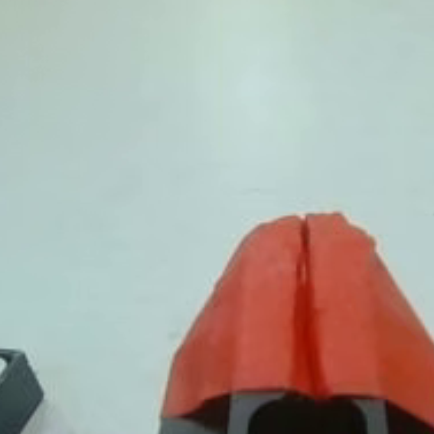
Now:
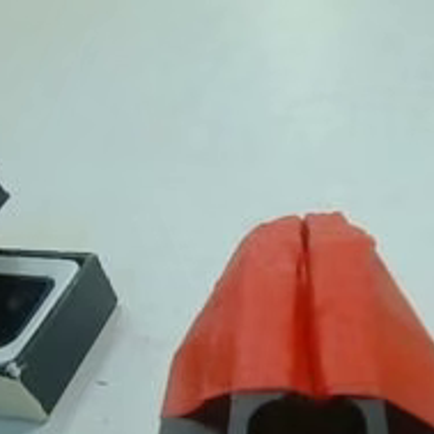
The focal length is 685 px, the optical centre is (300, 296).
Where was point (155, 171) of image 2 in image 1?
[88, 260]
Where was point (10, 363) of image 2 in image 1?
out of view
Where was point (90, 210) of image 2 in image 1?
[23, 298]
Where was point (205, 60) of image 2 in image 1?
[144, 149]
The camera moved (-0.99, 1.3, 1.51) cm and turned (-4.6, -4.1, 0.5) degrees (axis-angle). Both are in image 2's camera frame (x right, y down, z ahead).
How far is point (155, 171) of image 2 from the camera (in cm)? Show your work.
Match in image 1: (88, 260)
Lens distortion: small
Corrected for the turn = (88, 260) rotated by (4.6, 4.1, -0.5) degrees = (139, 207)
Parallax in y = 207 - 171 = 36 px
Pixels from centre = 207 - 296 = -89 px
Depth = (focal length * move down - pixels from centre * move ahead) / parallax = (685 * 1.3 - (-89) * 1.51) / 36 = (890.5 - (-134.39)) / 36 = 1024.89 / 36 = 28.5 cm
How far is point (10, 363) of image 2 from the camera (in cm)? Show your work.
Match in image 1: out of view, so can't triangulate
Depth ≈ 17.6 cm
